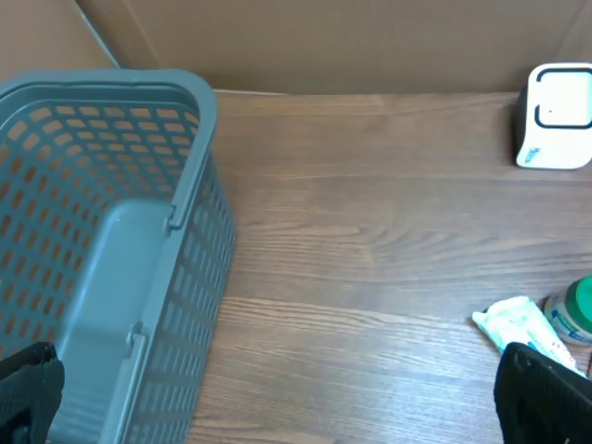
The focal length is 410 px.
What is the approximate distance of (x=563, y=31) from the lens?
1.904 feet

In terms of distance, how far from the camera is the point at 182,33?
2.288 feet

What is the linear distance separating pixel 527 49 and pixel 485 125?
0.115 m

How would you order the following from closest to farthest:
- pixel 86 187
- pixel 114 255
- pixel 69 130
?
pixel 69 130 → pixel 86 187 → pixel 114 255

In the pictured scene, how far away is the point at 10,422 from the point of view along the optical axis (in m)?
0.073

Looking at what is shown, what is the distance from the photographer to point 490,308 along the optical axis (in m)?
0.528

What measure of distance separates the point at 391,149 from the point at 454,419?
39.1 centimetres

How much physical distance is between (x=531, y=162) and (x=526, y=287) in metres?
0.182

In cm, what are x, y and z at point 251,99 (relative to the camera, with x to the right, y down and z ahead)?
(-8.5, -22.9, 75.0)

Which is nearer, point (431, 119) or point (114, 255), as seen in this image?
point (114, 255)

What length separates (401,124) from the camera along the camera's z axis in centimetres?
68.1

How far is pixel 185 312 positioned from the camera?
1.345ft

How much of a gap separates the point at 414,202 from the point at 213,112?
35.7cm

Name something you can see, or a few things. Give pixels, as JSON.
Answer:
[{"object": "grey mesh basket", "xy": [46, 247]}]

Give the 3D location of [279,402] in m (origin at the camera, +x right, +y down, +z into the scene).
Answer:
(-0.022, 0.233, 0.523)

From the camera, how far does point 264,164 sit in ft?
2.244

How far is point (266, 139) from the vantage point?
70.6 cm

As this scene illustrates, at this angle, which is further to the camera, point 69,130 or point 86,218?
point 86,218
